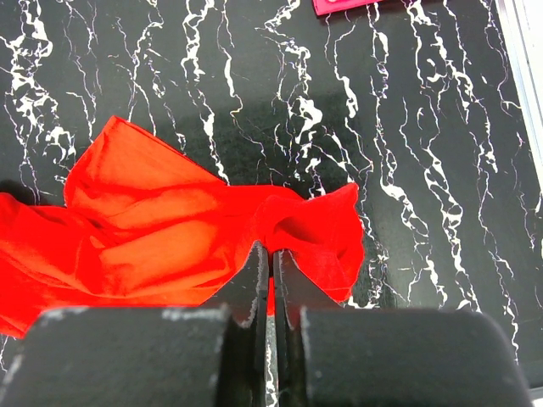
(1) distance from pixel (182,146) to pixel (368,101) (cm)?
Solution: 23.6 centimeters
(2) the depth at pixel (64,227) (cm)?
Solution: 38.5 centimeters
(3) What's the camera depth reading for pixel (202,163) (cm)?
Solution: 40.7 centimeters
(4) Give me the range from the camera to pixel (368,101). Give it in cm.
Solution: 40.9 centimeters
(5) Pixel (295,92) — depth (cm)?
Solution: 41.0 centimeters
